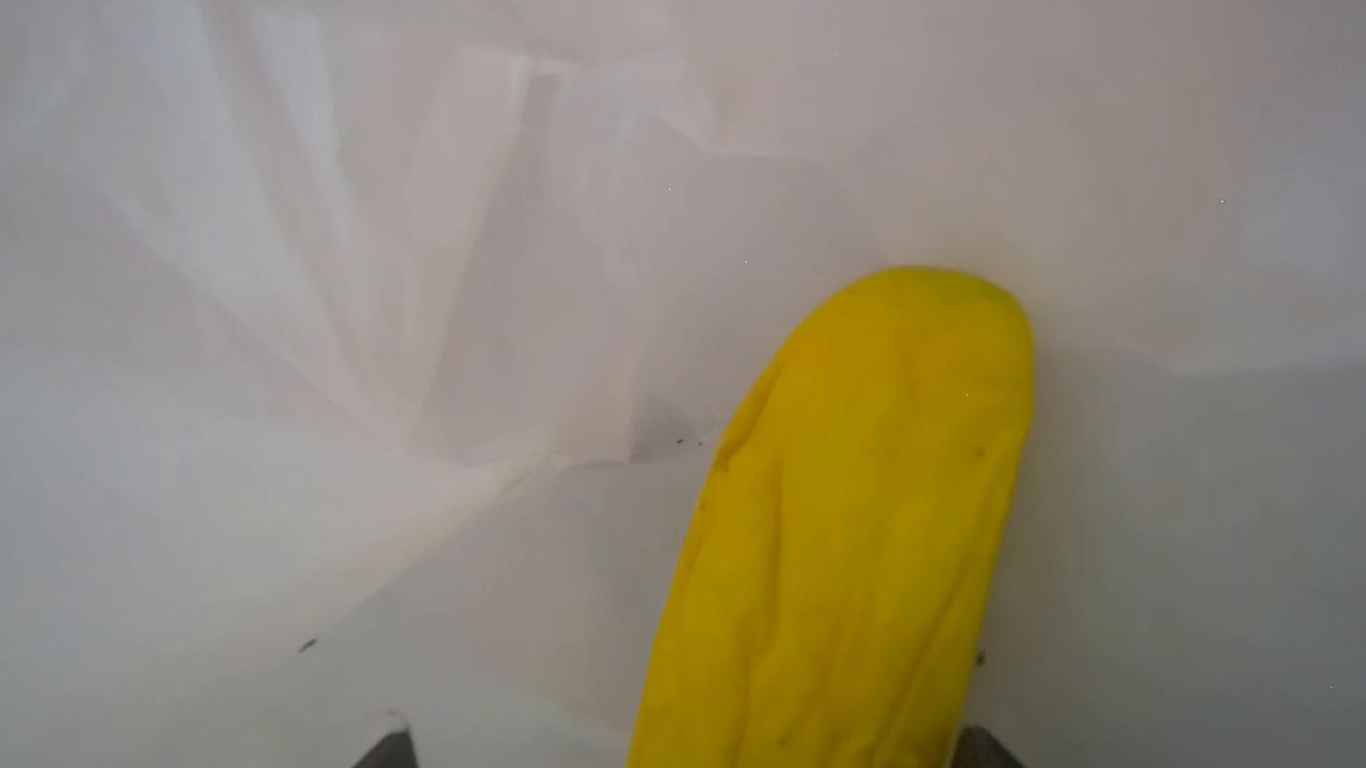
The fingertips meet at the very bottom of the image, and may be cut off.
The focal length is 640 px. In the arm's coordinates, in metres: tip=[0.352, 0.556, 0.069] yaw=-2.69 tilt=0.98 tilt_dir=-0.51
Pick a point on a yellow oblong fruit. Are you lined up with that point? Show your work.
Yellow oblong fruit: pixel (827, 636)
Where the gripper would land if lowered vertically: (725, 751)
Offset right in the image ≈ 0.019 m
Offset up in the image ≈ 0.017 m
Image right, in the arm's axes = (cos(yaw), sin(yaw)) = (cos(-2.69), sin(-2.69)) = (-0.900, -0.436)
Image up, in the arm's axes = (-sin(yaw), cos(yaw)) = (0.436, -0.900)
Move = offset right · image right + offset up · image up = 0.019 · (-0.900, -0.436) + 0.017 · (0.436, -0.900) = (-0.010, -0.024) m
New position = tip + move = (0.352, 0.556) + (-0.010, -0.024) = (0.342, 0.532) m
Length of the move = √((-0.010)² + (-0.024)²) = 0.026 m
Lined up (within 0.02 m)? 0.026 ≥ 0.02, so no
